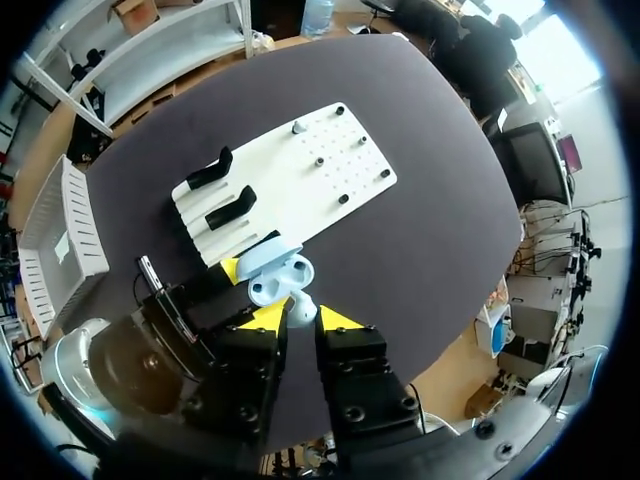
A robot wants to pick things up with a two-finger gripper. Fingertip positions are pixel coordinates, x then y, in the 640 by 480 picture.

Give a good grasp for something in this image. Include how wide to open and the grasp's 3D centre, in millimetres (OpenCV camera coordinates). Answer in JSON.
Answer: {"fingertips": [[225, 197], [242, 226]], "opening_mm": 43, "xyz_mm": [-92, -26, 251]}

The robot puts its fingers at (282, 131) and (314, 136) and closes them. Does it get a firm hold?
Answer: Yes

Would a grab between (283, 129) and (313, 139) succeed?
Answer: Yes

